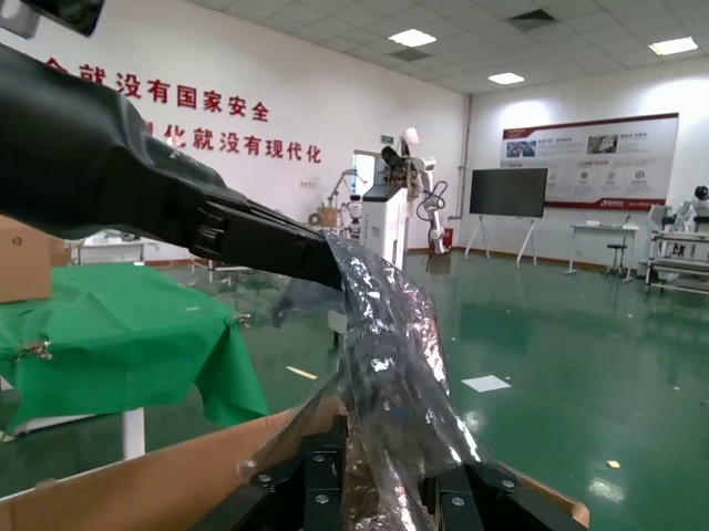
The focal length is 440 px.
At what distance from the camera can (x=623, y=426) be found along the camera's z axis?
2.145m

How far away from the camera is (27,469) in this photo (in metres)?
1.678

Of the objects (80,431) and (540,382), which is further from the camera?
(540,382)

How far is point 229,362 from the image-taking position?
0.910m

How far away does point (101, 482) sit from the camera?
32.4 centimetres

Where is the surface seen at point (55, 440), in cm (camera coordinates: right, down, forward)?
(-130.1, 74.8, 185.6)

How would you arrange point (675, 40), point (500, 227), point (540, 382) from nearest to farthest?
point (540, 382) → point (675, 40) → point (500, 227)

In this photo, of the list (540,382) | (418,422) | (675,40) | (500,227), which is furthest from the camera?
(500,227)

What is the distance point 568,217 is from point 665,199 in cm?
124.2

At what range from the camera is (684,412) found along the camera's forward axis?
7.596ft

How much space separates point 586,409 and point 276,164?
16.248 feet

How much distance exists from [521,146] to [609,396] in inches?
218.55

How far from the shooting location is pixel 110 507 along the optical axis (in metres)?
0.323

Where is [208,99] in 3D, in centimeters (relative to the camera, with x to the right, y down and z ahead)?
(-185.6, -212.9, 541.7)

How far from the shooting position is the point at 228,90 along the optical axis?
18.192 ft

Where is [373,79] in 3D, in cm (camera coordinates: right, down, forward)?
(26.7, -295.3, 673.9)

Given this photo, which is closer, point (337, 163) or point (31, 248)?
point (31, 248)

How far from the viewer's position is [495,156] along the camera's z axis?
24.506 ft

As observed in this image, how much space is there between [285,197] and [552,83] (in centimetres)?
455.0

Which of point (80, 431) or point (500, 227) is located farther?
point (500, 227)

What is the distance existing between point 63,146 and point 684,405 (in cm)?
307.9

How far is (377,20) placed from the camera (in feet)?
17.178

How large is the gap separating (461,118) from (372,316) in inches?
328.43
